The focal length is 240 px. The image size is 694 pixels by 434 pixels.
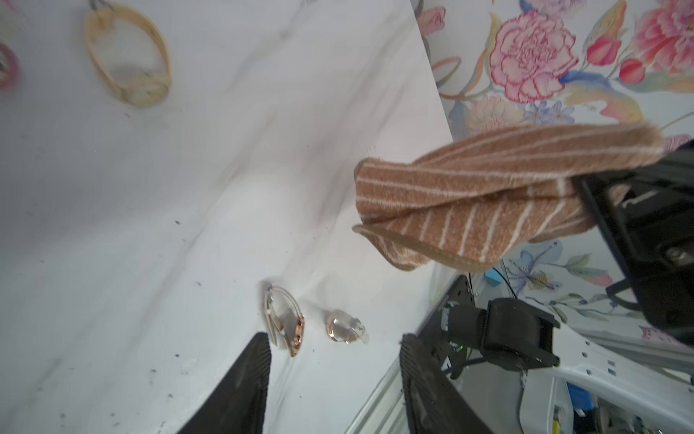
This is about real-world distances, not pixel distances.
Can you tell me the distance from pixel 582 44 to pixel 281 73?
0.514m

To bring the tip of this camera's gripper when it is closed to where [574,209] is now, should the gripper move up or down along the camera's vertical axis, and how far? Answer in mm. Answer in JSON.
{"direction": "up", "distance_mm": 52}

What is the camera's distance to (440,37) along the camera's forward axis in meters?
0.555

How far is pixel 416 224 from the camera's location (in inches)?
6.04

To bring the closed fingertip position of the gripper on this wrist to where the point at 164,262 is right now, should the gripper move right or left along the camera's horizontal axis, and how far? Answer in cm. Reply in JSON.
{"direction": "left", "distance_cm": 14.7}

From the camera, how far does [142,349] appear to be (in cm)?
18.6

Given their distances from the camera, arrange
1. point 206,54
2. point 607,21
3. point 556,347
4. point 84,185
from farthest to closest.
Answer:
point 607,21
point 556,347
point 206,54
point 84,185

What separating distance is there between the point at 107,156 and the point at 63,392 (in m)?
0.153

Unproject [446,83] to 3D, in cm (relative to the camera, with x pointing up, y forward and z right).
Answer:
(28.7, 57.9, 24.5)

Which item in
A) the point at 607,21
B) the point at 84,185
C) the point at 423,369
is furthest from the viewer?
the point at 607,21

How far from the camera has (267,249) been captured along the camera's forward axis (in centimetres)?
25.5

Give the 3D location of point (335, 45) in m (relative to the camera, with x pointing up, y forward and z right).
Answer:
(0.225, 0.351, -0.012)

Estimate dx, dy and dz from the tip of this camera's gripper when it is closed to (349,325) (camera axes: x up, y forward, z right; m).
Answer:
(-0.056, 0.149, 0.006)

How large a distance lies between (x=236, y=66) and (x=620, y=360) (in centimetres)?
57.8

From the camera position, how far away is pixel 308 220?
0.953ft

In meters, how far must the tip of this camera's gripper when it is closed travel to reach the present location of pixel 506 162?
0.124

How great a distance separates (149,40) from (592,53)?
635 millimetres

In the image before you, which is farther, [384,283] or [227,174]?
[384,283]

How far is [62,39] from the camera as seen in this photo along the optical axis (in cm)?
17.7

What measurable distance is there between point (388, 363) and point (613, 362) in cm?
29.0

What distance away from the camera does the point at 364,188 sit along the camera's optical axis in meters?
0.170

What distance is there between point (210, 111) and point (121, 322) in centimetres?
18.0

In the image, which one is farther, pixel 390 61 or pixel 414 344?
pixel 390 61

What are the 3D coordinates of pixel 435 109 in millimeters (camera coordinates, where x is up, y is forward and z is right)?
(203, 513, 194)

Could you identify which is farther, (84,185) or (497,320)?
(497,320)

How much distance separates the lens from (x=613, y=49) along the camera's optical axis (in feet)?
1.298

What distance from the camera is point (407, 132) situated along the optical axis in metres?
0.439
